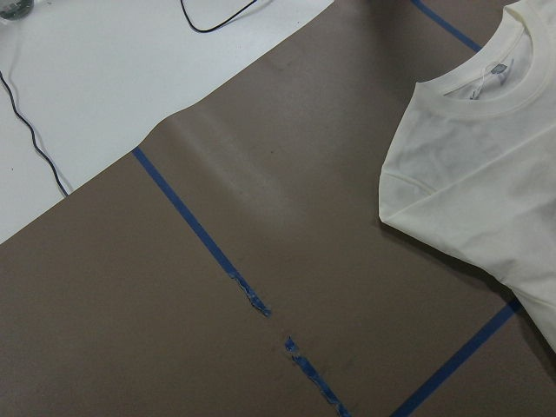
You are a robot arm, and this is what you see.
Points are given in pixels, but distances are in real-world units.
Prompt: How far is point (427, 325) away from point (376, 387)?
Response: Approximately 7.6 centimetres

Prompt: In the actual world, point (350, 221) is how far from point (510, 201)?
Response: Approximately 16.5 centimetres

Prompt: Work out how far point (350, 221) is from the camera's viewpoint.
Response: Approximately 42.8 centimetres

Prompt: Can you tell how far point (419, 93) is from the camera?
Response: Approximately 47.3 centimetres

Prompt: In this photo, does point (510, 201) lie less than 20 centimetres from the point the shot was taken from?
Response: No

